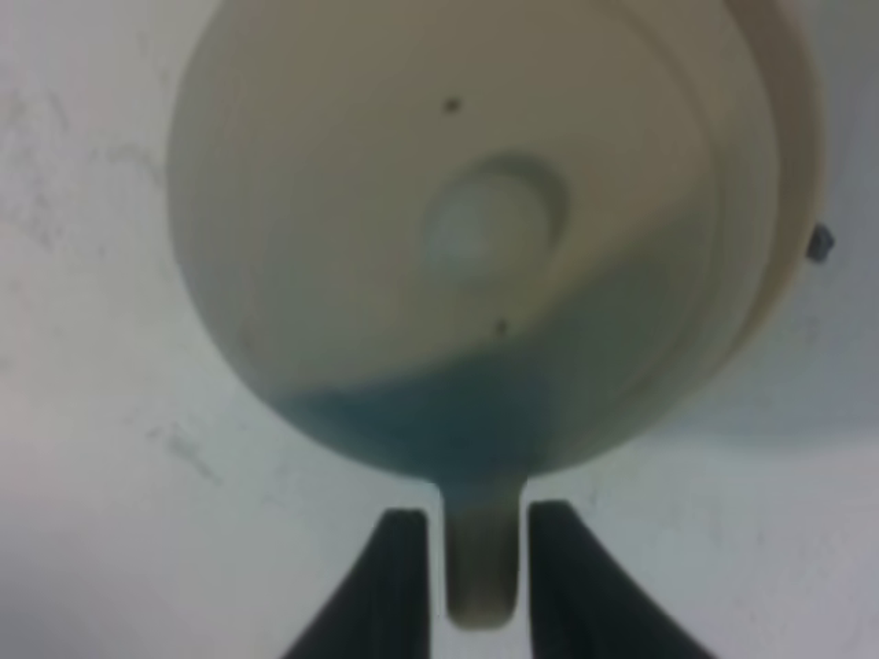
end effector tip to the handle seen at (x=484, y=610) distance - 0.021 meters
